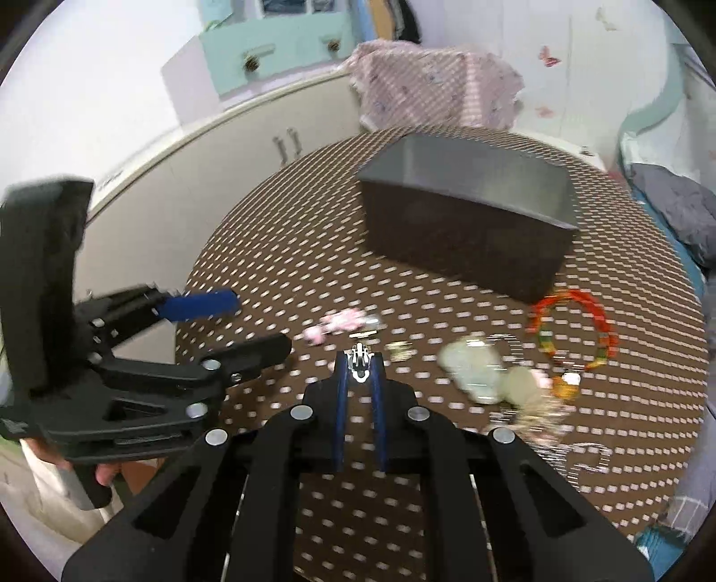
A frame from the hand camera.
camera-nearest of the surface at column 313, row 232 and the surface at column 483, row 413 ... the surface at column 483, row 413
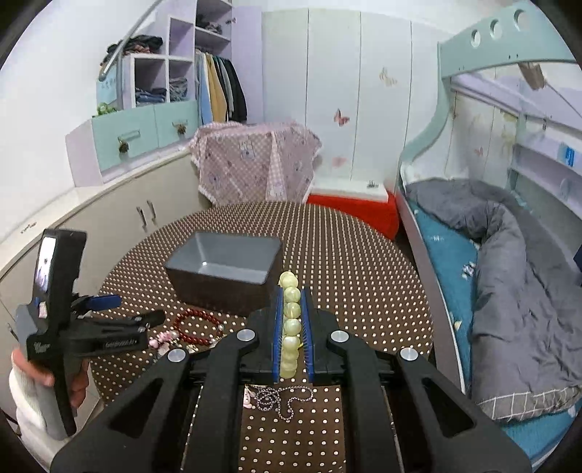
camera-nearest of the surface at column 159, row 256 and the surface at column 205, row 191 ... the surface at column 159, row 256
